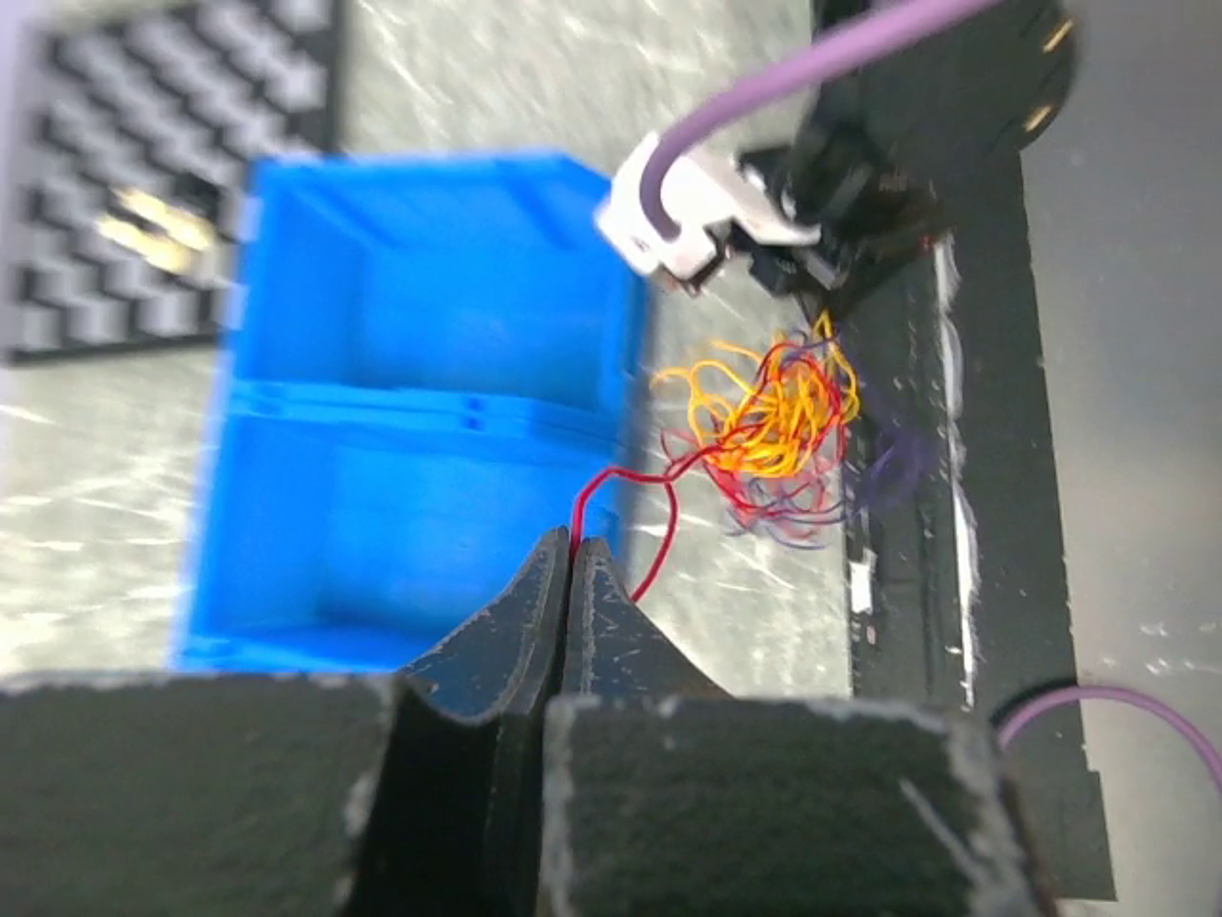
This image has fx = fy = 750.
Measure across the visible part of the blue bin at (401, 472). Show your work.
Physical size ≈ 25.0 cm
Edges: (220, 386), (627, 455)
Size in the image = sqrt((627 - 220)^2 + (455 - 386)^2) = 413 px
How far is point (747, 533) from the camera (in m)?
0.471
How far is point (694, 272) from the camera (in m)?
0.289
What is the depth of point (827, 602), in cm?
45.3
